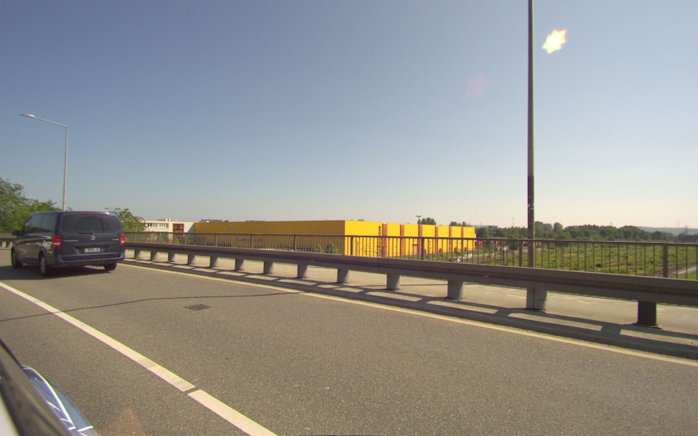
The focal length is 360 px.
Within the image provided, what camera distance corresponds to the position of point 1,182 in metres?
46.1

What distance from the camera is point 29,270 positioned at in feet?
36.9

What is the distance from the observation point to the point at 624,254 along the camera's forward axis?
7051mm

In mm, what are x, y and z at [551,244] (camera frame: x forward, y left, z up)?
(7878, -4513, -585)

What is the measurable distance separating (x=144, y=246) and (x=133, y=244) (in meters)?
0.40

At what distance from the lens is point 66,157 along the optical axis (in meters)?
26.3

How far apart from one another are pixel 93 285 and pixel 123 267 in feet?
3.32

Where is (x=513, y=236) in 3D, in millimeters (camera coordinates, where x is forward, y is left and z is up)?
(8226, -3846, -439)

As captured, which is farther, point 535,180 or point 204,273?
point 204,273

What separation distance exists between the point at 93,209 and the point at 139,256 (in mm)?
1660

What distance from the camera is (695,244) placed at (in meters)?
6.35

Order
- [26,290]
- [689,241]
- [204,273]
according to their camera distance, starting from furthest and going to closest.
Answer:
[204,273]
[26,290]
[689,241]

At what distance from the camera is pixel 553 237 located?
306 inches

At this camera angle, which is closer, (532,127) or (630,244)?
(630,244)

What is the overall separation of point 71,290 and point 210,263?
4.96 m

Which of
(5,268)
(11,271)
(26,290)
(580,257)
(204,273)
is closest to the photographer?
(580,257)

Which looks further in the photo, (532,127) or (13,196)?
(13,196)

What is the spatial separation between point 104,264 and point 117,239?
2.25 ft

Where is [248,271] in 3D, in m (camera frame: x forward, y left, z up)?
(10.33, 2.70, -1.52)

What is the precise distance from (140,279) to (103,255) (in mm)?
1095

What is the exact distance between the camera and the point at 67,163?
26.4 m

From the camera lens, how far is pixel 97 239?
931 centimetres

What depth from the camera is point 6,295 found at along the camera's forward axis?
7623 millimetres
